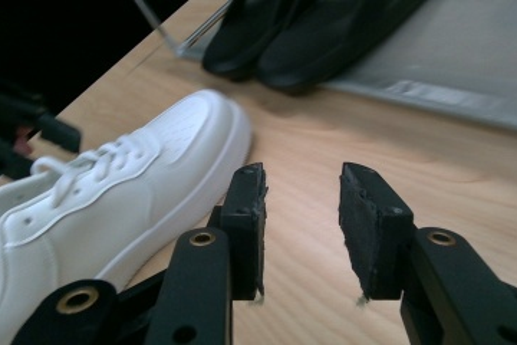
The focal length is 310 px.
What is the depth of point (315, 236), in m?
0.22
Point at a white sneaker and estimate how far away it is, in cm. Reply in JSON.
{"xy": [85, 219], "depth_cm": 20.9}
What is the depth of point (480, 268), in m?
0.06
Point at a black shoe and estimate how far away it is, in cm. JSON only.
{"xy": [342, 26], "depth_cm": 28.3}
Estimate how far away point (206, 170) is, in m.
0.25
